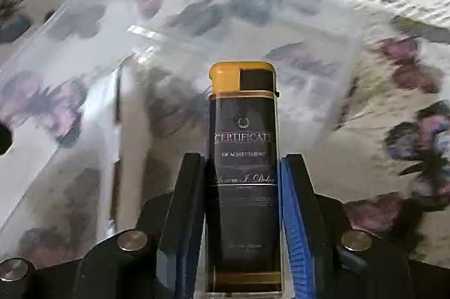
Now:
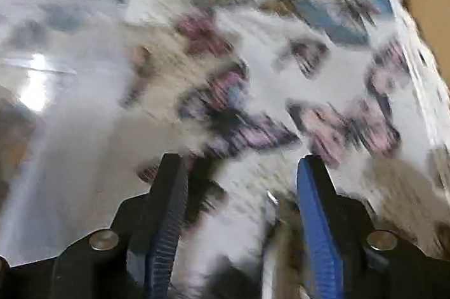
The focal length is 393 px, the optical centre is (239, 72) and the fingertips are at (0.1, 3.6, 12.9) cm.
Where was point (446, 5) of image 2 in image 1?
out of view
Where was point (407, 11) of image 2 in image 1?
out of view
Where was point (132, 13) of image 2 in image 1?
[328, 20]
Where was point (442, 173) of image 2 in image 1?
out of view
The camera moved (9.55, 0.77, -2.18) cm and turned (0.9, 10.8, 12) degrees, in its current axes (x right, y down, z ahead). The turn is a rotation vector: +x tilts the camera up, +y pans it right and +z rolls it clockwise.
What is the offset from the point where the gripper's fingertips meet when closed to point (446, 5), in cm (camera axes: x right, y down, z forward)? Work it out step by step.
In image 1: out of view, so can't triangulate
Depth by eye ≈ 22.5 cm
Right of the camera ≈ 13.4 cm
Down from the camera ≈ -4.3 cm
Offset = (right, down, depth) - fingertips = (13.4, -4.3, 22.5) - (0.1, 3.6, 12.9) = (13.3, -7.9, 9.6) cm
Would closing now pinch that exact spot? no
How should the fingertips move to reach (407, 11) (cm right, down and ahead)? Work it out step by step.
In image 1: out of view, so can't triangulate
Depth by eye ≈ 28.2 cm
Right of the camera ≈ 13.1 cm
Down from the camera ≈ -4.7 cm
Offset = (right, down, depth) - fingertips = (13.1, -4.7, 28.2) - (0.1, 3.6, 12.9) = (13.0, -8.3, 15.3) cm
Would closing now pinch that exact spot? no
